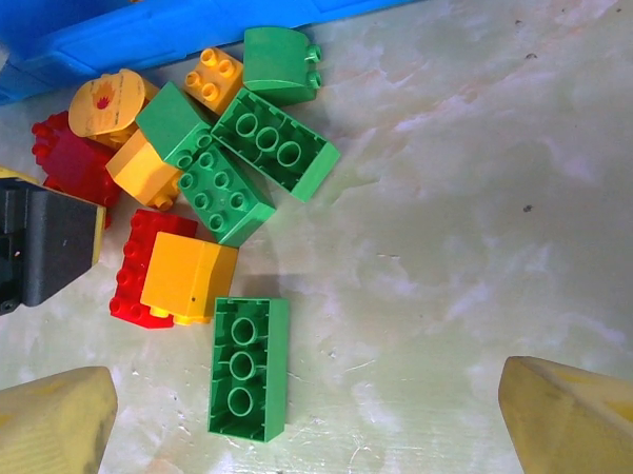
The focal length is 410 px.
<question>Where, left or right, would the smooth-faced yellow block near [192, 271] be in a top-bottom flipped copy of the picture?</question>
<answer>left</answer>
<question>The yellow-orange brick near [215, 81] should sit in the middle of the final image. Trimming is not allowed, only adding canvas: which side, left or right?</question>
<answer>left</answer>
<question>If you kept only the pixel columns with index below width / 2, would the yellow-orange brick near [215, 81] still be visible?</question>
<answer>yes</answer>
